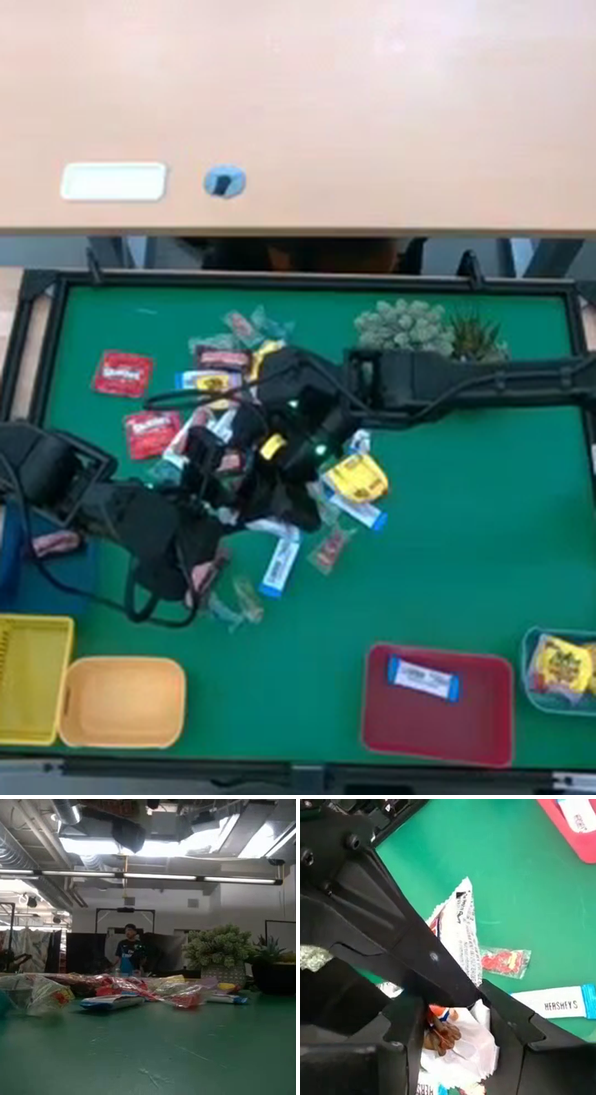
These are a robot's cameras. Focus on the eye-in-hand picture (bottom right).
The distance between the lens and the surface at 579,1029 is 0.282m.
The estimated distance from the surface at 413,1017 to the surface at 454,989 is 0.023m.
Along the camera's viewing axis, the surface at 362,963 is 0.088m out.
In this image, the depth of the surface at 583,1000 is roughly 0.285m.
From where the picture was taken, the surface at 492,971 is about 0.348m away.
The distance from the camera to the surface at 553,924 comes out to 0.334m.
The distance from the camera to the surface at 454,989 is 0.092m.
